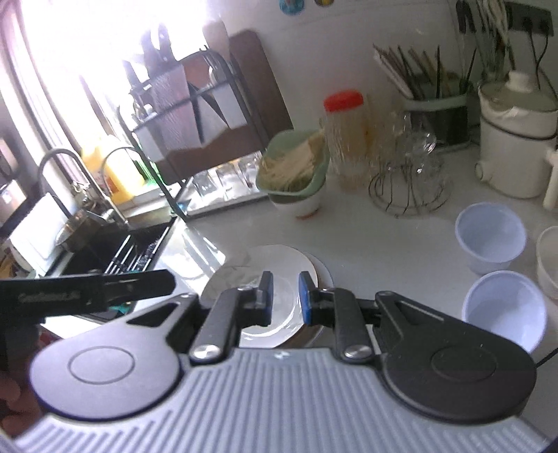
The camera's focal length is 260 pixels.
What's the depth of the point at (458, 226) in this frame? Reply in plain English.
From the look of it, the point at (458, 226) is 31.0 cm from the camera.

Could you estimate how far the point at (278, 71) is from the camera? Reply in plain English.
In camera coordinates, the point at (278, 71) has a depth of 54.7 cm.

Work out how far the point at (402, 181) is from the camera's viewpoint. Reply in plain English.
The photo places the point at (402, 181) at a depth of 48.8 cm.

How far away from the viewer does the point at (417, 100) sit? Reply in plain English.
In this image, the depth of the point at (417, 100) is roughly 45.3 cm.

